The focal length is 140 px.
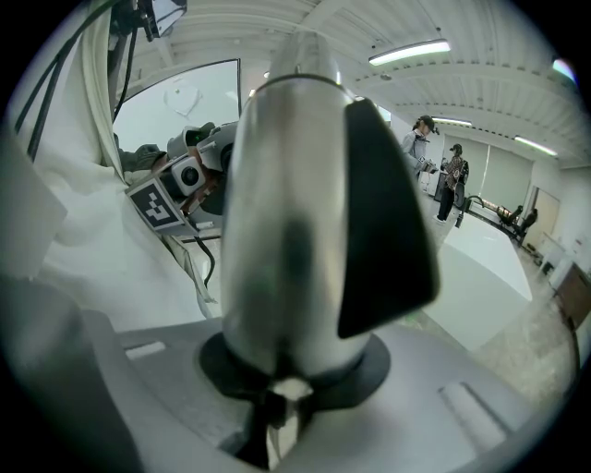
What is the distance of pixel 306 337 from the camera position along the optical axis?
0.06m

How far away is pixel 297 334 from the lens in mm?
60

